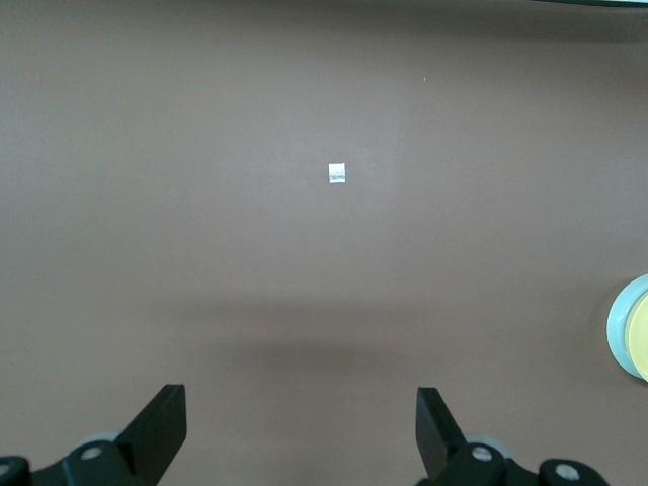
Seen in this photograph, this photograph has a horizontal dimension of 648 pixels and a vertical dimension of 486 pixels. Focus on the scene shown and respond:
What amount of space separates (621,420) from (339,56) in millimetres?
737

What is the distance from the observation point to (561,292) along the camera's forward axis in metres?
0.622

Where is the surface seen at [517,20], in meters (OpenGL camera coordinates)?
(0.292, 0.347, -0.595)

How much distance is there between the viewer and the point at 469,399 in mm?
628

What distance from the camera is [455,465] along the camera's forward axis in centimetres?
10.1

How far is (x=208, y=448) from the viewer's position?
2.046 ft

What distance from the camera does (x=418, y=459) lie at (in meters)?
0.632

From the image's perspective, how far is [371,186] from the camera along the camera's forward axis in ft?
1.983

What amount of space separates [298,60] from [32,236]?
1.601 ft

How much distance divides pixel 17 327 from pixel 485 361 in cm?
73.8

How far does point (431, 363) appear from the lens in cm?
62.3

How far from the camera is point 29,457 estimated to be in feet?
2.026

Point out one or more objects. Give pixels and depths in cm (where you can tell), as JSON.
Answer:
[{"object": "small white tag", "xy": [338, 173], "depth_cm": 60.2}, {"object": "yellow plate", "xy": [639, 346]}]

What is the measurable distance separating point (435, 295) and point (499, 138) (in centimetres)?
26.3

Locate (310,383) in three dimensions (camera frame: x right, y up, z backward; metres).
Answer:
(-0.027, -0.215, -0.621)
